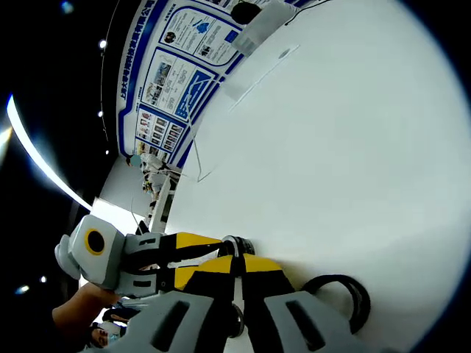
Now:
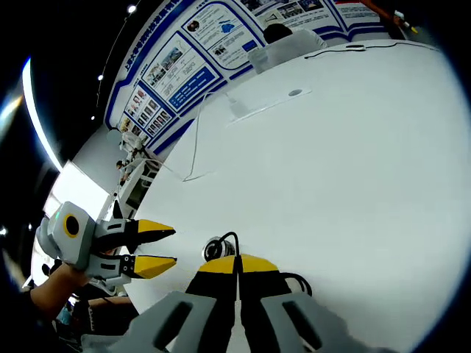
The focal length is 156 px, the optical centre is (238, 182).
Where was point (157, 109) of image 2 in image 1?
[167, 124]
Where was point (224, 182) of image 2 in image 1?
[230, 169]
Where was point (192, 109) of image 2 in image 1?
[200, 114]
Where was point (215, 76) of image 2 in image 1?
[211, 76]
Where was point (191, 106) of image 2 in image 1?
[199, 111]
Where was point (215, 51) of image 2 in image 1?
[201, 52]
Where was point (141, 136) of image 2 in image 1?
[160, 154]
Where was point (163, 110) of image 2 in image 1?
[172, 124]
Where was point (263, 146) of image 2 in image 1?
[261, 117]
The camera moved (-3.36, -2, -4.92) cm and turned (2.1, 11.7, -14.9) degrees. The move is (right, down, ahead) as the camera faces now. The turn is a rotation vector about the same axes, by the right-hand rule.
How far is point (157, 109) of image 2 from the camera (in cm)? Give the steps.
In image 1: (167, 124)
Lens distortion: too large to triangulate
Depth by eye ≈ 245.5 cm
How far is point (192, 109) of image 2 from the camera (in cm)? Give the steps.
In image 1: (200, 114)
Lens distortion: too large to triangulate
Depth by eye ≈ 240.4 cm
